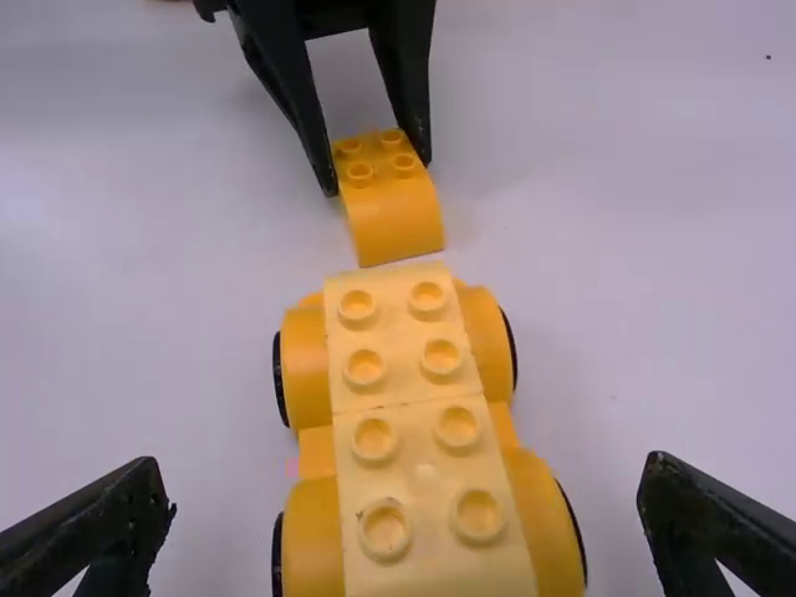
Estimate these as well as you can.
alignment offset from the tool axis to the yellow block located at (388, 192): left: 0.5 centimeters, up: 3.3 centimeters
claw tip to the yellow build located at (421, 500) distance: 0.8 centimeters
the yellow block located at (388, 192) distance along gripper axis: 10.1 centimeters
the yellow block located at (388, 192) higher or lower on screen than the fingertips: higher
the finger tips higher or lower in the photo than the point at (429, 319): lower
